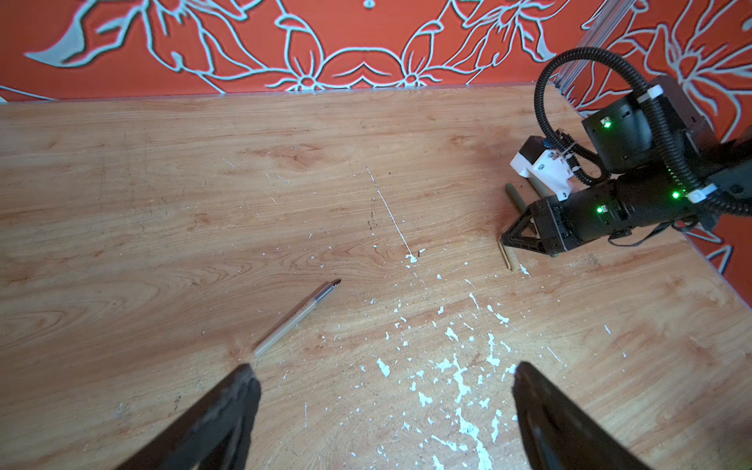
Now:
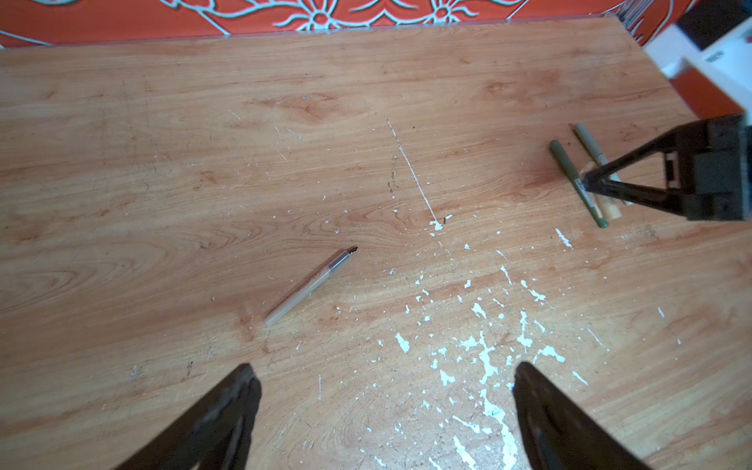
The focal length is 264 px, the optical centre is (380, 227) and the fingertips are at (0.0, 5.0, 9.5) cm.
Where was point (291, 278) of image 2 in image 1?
[279, 310]
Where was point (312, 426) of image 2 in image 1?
[298, 454]
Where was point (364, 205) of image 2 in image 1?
[347, 241]
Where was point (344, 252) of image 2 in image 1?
[329, 284]
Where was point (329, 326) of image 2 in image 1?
[314, 355]
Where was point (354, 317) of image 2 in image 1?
[338, 345]
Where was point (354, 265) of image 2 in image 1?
[338, 296]
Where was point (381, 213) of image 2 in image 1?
[362, 248]
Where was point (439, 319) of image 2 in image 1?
[416, 343]
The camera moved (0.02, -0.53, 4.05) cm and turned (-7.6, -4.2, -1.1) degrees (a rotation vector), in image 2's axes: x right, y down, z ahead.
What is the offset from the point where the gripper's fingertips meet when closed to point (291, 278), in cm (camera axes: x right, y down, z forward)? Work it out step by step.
In image 1: (279, 310)
Lens distortion: small
Corrected for the turn = (279, 310) rotated by (7.6, 4.2, 1.1) degrees = (302, 270)
Shift in x = 302 - 291 = 11 px
Pixels from centre = 302 - 380 = -78 px
Depth = (focal length * move right - pixels from centre * move ahead) / shift = (264 * 0.02 - (-78) * 4.05) / 11 = (5.28 - (-315.9)) / 11 = 321.18 / 11 = 29.2 cm
Right of the camera ≈ -9.8 cm
Down from the camera ≈ 5.3 cm
From the fingertips = (right, down, depth) - fingertips = (-9.8, 5.3, 29.2) - (0.0, 5.0, 9.5) = (-9.8, 0.3, 19.7) cm
Would closing now pinch that exact spot? no
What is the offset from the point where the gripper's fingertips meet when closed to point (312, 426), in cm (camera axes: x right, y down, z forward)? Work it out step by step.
In image 1: (298, 454)
Lens distortion: small
Corrected for the turn = (298, 454) rotated by (7.6, 4.2, 1.1) degrees = (322, 394)
Shift in y = 394 - 426 = -32 px
Pixels from centre = 394 - 227 = 167 px
Depth = (focal length * move down - pixels from centre * move ahead) / shift = (264 * (-0.53) - 167 * 4.05) / (-32) = (-139.92 - 676.35) / (-32) = -816.27 / (-32) = 25.5 cm
Right of the camera ≈ -6.6 cm
Down from the camera ≈ 18.1 cm
From the fingertips = (right, down, depth) - fingertips = (-6.6, 18.1, 25.5) - (0.0, 5.0, 9.5) = (-6.6, 13.1, 16.0) cm
Would closing now pinch that exact spot? no
